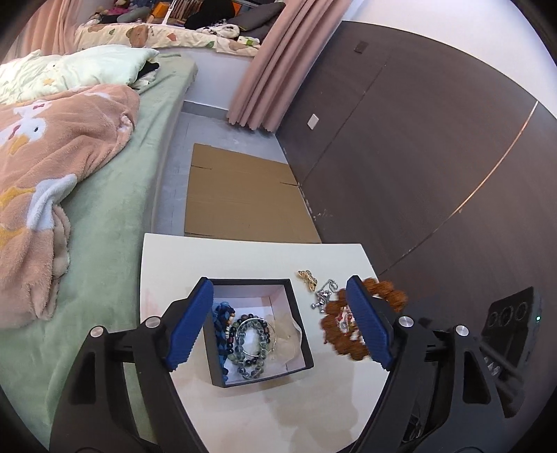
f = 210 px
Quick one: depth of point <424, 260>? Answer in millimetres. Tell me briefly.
Around 631 mm.
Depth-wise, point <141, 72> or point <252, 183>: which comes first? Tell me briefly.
Should be point <141, 72>.
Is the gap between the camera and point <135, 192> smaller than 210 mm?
no
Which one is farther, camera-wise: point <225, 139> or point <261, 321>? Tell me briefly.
That's point <225, 139>.
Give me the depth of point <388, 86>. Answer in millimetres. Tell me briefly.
I'd say 782 mm.
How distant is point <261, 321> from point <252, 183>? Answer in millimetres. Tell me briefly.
Somewhere around 1022 mm.
